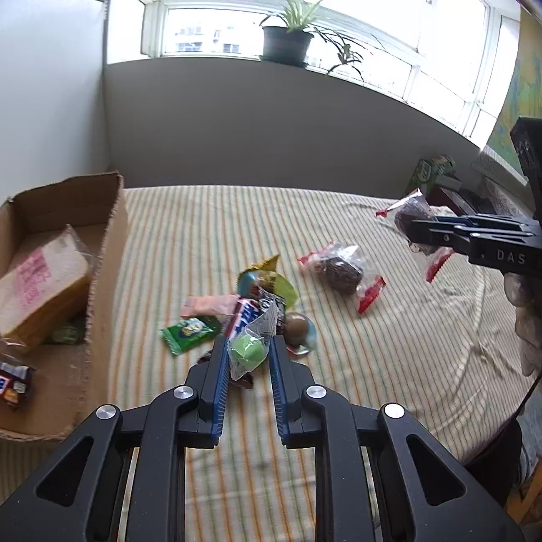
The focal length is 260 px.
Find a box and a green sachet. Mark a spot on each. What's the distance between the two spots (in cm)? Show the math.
Box: pixel (46, 217), depth ≈ 23.5 cm
Green sachet: pixel (190, 334), depth ≈ 19.2 cm
Offset in the image plane ≈ 23.4 cm
Depth offset = 23.5 − 19.2 = 4.3 cm
Distance = √(offset in the image plane² + depth offset²) = √(23.4² + 4.3²) = 23.8 cm
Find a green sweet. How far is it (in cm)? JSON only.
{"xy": [250, 350], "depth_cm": 11.2}
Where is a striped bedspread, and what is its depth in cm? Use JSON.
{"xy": [380, 355], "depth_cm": 20.3}
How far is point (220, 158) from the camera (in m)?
0.706
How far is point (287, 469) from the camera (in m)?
0.135
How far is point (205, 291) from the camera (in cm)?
22.7
